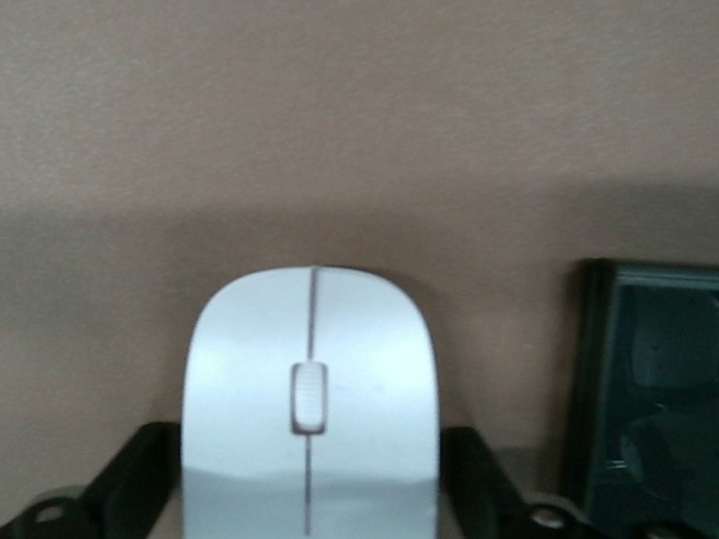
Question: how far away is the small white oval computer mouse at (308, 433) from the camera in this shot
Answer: roughly 12.1 cm

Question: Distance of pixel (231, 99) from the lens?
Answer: roughly 13.2 cm

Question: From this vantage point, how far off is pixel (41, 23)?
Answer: roughly 13.0 cm

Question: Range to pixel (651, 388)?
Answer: roughly 12.6 cm

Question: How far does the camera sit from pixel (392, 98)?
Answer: roughly 13.1 cm

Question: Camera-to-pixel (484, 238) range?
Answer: roughly 13.6 cm

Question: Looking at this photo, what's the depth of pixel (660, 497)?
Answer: roughly 13.0 cm

